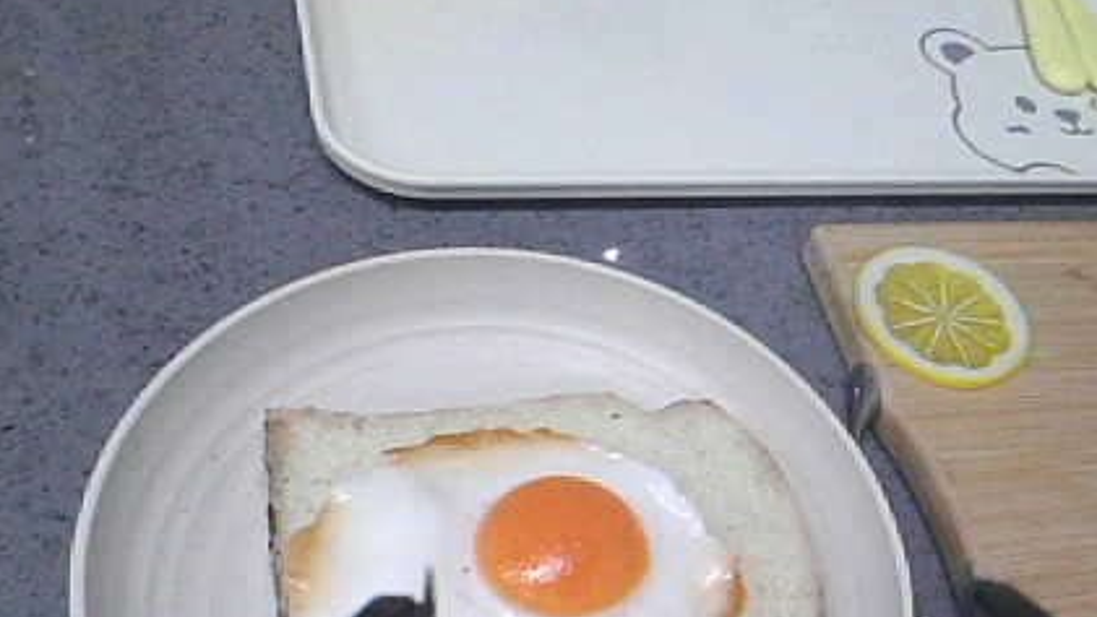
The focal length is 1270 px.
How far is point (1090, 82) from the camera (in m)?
0.55
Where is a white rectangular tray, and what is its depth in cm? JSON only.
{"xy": [723, 1], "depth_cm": 53.2}
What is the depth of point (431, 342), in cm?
36.5
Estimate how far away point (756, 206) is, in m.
0.45
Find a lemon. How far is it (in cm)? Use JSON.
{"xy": [936, 313], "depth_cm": 40.9}
